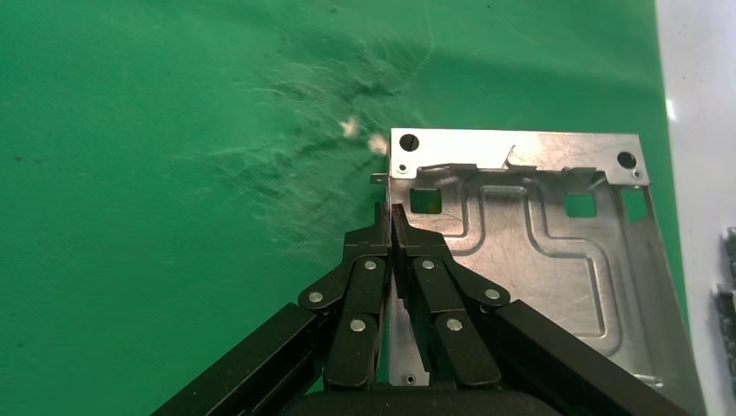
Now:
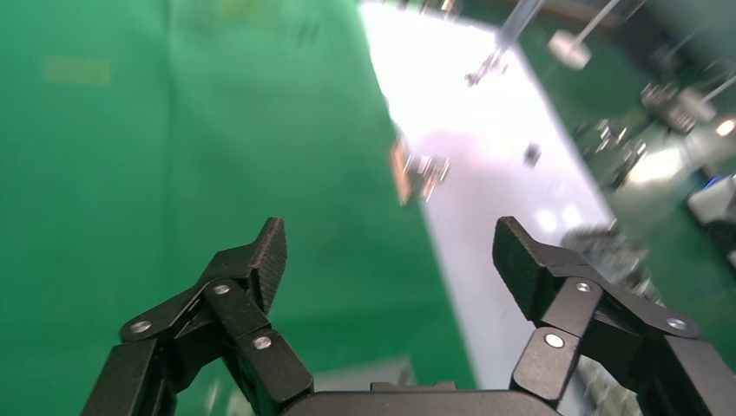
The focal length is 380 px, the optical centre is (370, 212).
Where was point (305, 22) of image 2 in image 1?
out of view
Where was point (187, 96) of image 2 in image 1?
out of view
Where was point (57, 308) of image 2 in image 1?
out of view
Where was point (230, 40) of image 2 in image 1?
out of view
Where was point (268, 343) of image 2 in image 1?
on the gripper
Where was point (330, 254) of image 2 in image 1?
out of view
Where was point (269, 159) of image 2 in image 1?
out of view
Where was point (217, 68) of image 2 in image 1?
out of view
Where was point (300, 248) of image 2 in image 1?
out of view
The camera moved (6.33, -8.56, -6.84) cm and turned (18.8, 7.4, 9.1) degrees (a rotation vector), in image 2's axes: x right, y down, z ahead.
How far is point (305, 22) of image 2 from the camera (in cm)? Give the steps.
Match in image 1: out of view, so can't triangulate
Estimated depth ~ 41.6 cm
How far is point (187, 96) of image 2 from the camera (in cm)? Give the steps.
Match in image 1: out of view, so can't triangulate
Estimated depth ~ 31.6 cm
